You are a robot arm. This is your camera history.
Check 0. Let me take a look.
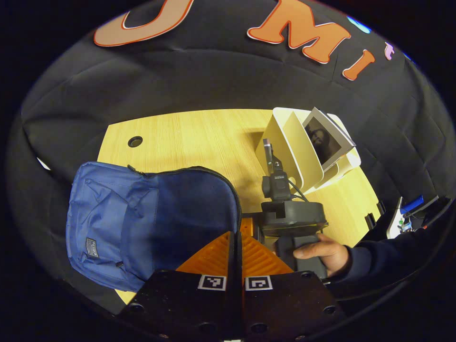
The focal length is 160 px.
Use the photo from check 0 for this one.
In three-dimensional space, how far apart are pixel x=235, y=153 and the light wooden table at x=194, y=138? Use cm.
15.7
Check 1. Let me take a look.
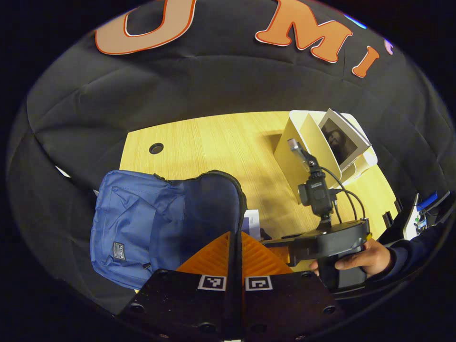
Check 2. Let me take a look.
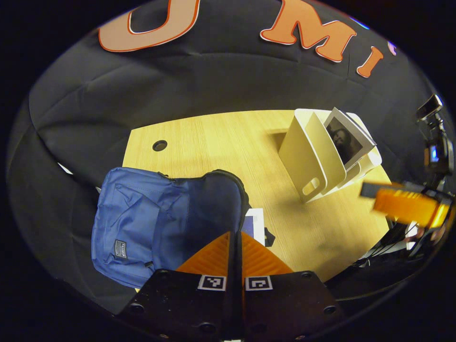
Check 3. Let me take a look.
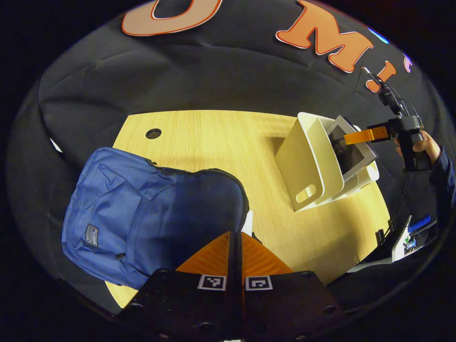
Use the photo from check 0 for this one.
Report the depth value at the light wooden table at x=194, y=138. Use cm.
51.2
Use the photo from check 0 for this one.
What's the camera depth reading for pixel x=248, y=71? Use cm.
43.0
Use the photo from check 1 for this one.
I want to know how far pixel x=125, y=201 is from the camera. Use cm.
28.0
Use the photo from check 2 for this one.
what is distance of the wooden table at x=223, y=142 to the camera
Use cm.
52.9
